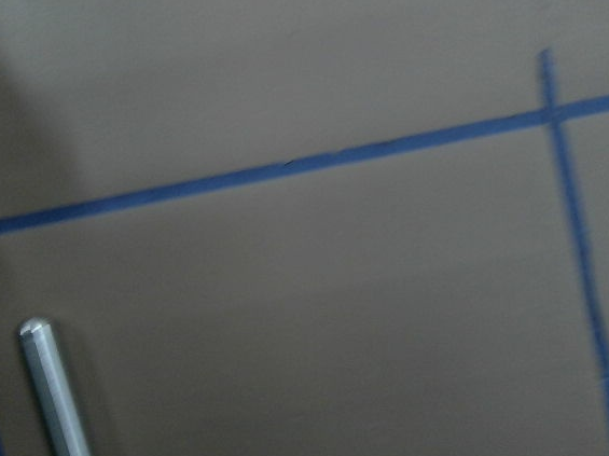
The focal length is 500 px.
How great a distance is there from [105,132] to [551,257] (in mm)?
277

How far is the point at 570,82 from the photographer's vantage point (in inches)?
11.38

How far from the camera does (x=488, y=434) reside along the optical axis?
302 mm

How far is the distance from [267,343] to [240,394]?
36mm

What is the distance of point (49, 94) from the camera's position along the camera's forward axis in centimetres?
30.6

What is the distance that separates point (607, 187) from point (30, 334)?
0.360 metres

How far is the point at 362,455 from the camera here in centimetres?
30.7

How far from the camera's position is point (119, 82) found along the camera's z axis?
0.303 m

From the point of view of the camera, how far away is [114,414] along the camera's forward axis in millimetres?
313

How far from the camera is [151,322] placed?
0.309 metres

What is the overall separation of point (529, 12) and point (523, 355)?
20.0 centimetres

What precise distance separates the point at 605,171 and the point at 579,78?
0.056 m

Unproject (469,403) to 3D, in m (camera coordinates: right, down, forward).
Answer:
(0.100, 0.106, 0.302)

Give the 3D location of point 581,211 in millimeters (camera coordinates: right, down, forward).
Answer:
(162, -9, 293)

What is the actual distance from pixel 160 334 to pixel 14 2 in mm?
221

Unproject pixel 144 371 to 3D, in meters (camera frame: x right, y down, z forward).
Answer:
(-0.099, 0.089, 0.311)

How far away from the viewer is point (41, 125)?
307mm

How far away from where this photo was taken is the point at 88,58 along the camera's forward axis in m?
0.303
